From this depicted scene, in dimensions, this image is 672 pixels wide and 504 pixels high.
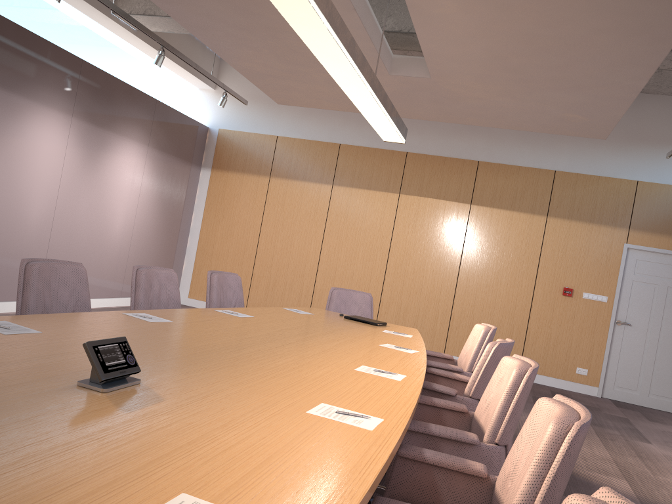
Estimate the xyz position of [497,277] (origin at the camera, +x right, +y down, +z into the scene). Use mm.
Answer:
(2349, 378, 8485)

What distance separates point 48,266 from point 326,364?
1.80 meters

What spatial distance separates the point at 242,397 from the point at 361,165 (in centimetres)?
742

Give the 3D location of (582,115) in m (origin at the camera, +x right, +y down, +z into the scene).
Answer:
(2.46, -1.36, 5.80)

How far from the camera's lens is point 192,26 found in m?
5.29

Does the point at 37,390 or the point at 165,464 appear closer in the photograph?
the point at 165,464

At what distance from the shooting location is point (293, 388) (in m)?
2.23

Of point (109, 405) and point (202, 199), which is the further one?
point (202, 199)

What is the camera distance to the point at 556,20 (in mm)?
3894

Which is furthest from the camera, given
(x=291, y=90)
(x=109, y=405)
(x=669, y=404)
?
(x=669, y=404)

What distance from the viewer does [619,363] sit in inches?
316

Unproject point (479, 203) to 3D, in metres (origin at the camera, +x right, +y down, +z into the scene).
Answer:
(2.12, -0.72, 8.61)

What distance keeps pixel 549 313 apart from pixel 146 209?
6042 millimetres

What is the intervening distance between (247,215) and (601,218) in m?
5.38

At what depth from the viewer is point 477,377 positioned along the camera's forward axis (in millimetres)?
3450

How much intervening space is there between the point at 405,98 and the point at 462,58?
1466mm

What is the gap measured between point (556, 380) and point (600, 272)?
1632 millimetres

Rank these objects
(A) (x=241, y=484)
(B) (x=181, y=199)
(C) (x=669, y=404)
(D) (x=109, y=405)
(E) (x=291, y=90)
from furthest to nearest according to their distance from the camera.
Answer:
1. (B) (x=181, y=199)
2. (C) (x=669, y=404)
3. (E) (x=291, y=90)
4. (D) (x=109, y=405)
5. (A) (x=241, y=484)

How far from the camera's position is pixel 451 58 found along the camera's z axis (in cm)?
493

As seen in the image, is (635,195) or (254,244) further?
(254,244)

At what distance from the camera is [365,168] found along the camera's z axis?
9114 mm

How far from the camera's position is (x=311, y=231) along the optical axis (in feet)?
30.5

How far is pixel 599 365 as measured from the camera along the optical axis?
805 cm
